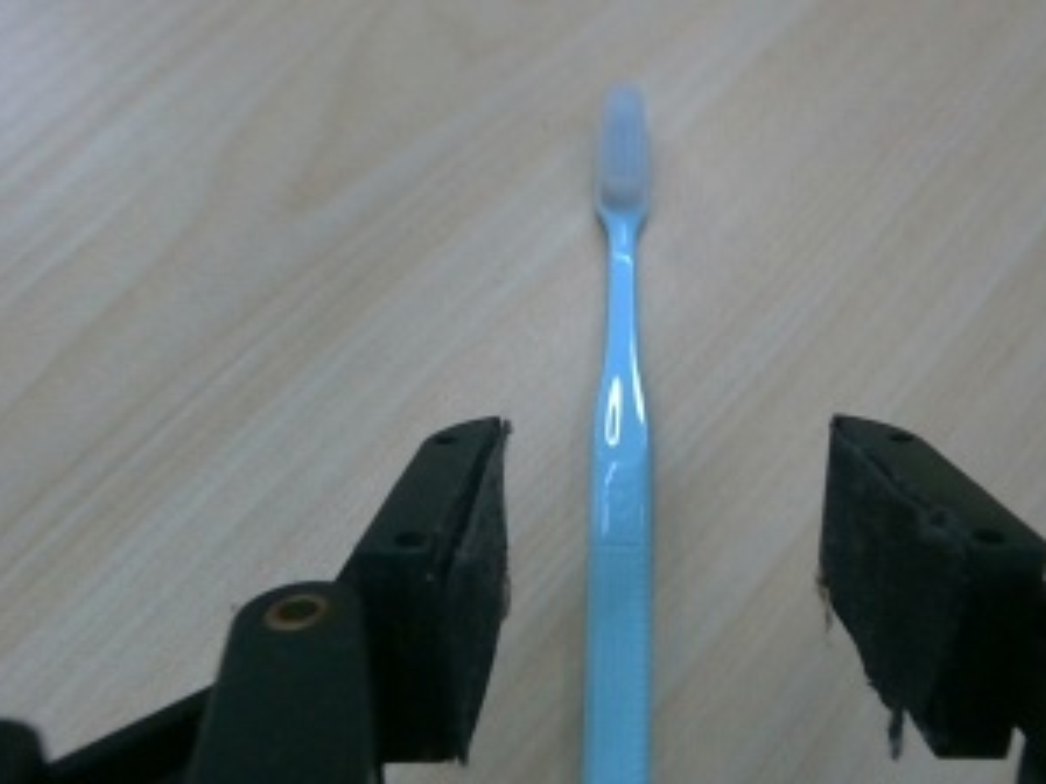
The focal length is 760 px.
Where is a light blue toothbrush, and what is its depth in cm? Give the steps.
Location: (620, 488)
Edge pixels: (592, 463), (648, 463)
Apparent size = 648 - 592 = 56 px
Physical size ≈ 1.1 cm
Depth = focal length * physical size / apparent size = 760 * 1.1 / 56 = 14.9 cm
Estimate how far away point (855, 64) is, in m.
0.191
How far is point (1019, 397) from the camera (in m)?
0.168
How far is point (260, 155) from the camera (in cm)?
17.9
